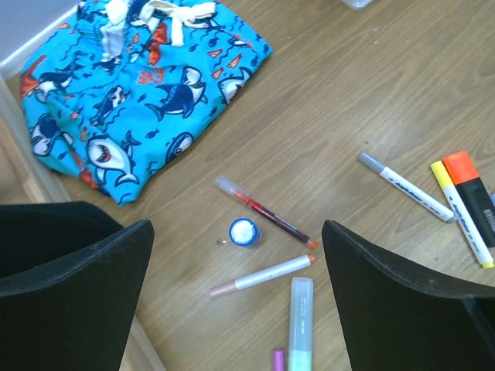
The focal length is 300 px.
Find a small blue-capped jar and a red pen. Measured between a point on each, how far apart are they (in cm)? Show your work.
Small blue-capped jar: pixel (244, 233), depth ≈ 29.8 cm
Red pen: pixel (264, 211), depth ≈ 35.2 cm
Gap in the image plane ≈ 2.9 cm
Depth gap = 35.2 − 29.8 = 5.4 cm
Total distance = √(gap in the image plane² + depth gap²) = √(2.9² + 5.4²) = 6.1 cm
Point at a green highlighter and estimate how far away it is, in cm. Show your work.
Pixel: (301, 325)
Edge pixels: (290, 324), (313, 324)
Apparent span = 313 − 290 = 23 px
Real span ≈ 2.4 cm
Distance = focal length × real span / apparent span = 300 × 2.4 / 23 = 31.3 cm
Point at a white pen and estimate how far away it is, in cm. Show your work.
Pixel: (263, 275)
Edge pixels: (210, 293), (313, 258)
Apparent span = √((313 − 210)² + (293 − 258)²) = 109 px
Real span ≈ 12.0 cm
Distance = focal length × real span / apparent span = 300 × 12.0 / 109 = 33.0 cm
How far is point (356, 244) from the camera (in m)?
0.11
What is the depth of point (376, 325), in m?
0.09
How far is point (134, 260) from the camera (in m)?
0.13
